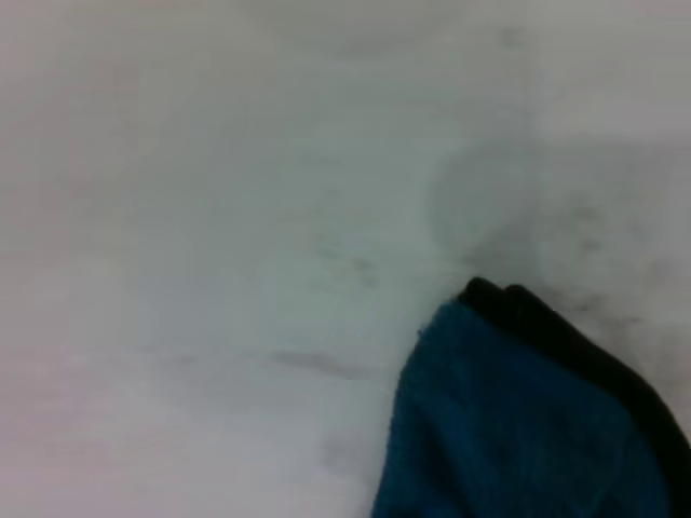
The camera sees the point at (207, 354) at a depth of 20.3 cm.
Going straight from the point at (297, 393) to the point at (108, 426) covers 5.9 cm.
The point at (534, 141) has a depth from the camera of 20.8 cm.
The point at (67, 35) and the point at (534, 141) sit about 14.7 cm from each other.
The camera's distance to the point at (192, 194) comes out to 20.2 cm.
